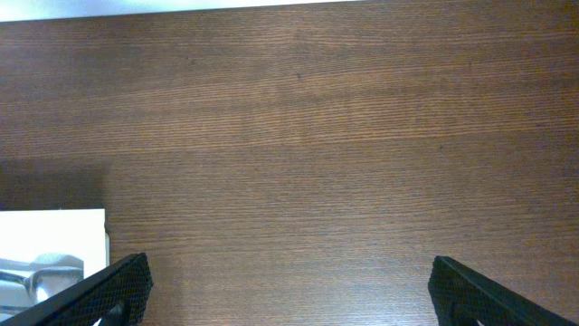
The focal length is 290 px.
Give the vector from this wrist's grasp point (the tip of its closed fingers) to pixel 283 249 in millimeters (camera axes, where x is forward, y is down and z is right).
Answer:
(195, 52, -3)

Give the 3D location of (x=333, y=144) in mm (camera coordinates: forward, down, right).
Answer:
(298, -18, 47)

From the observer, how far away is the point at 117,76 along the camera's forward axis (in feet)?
1.02

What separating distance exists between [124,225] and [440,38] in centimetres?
37.8

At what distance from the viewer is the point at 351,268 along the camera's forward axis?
0.942 feet

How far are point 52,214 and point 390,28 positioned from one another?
1.196 ft

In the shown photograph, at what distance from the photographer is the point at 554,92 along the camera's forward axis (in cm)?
29.7

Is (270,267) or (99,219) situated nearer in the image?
(99,219)

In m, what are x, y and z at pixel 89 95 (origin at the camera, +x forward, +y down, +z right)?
(0.309, -0.070, -0.210)

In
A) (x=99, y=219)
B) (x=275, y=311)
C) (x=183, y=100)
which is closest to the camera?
(x=99, y=219)

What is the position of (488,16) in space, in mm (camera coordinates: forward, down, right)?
(305, -152, 211)

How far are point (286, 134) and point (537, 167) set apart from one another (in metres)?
0.25

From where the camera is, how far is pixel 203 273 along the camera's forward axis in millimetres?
290

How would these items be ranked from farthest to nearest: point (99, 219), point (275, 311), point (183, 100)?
point (183, 100) > point (275, 311) > point (99, 219)

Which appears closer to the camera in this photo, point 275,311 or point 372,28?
point 275,311

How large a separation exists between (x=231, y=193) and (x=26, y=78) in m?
0.25

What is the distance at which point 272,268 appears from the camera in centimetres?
28.9

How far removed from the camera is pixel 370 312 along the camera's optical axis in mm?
283

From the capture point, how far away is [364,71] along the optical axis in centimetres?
30.3

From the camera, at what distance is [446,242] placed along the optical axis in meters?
0.29

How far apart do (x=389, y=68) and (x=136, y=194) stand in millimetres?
291

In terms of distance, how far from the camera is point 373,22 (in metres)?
0.31

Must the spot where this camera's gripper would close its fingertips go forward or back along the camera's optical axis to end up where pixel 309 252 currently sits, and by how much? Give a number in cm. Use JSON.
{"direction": "forward", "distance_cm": 19.4}

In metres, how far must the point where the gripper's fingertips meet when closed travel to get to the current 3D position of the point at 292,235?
0.20

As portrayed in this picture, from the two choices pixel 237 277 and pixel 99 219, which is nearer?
pixel 99 219

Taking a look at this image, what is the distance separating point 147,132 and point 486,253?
0.36 metres

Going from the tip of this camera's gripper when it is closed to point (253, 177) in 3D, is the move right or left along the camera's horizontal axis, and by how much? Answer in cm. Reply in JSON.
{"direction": "left", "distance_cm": 3.3}
